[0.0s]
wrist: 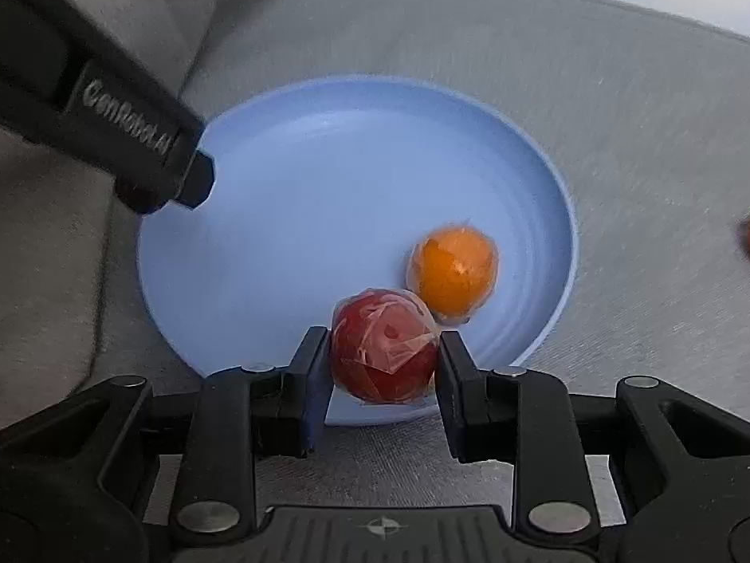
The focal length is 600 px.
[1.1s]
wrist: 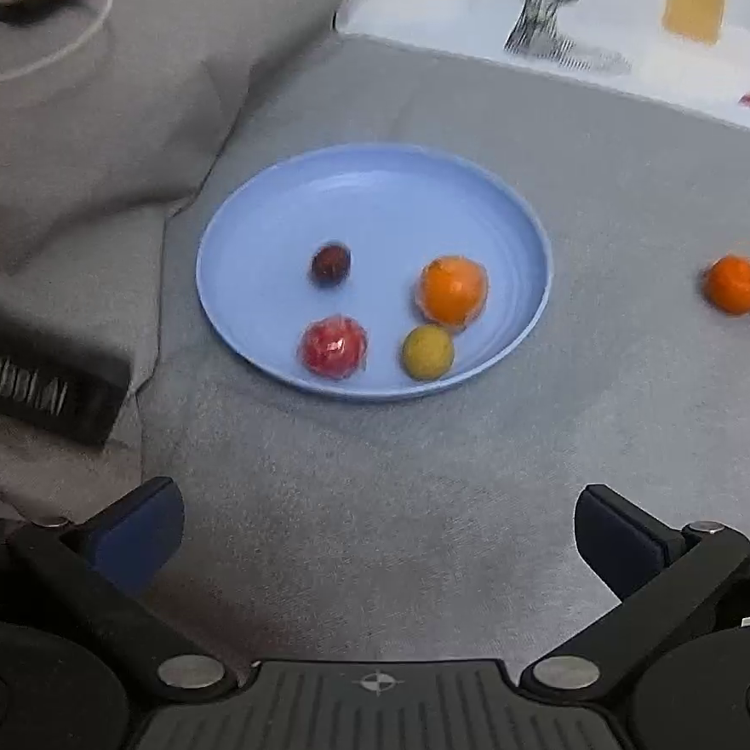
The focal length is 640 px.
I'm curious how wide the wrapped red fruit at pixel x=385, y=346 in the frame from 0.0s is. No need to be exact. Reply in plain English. Best guess: 0.02 m.
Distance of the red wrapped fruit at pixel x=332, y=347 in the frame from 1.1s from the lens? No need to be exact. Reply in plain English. It's about 0.30 m away.
